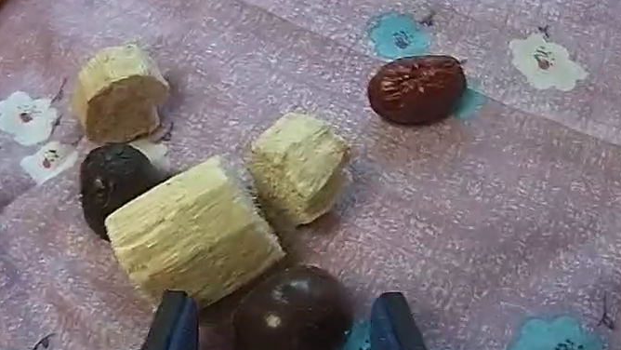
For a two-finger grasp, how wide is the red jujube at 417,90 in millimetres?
20
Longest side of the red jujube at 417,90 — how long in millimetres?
29
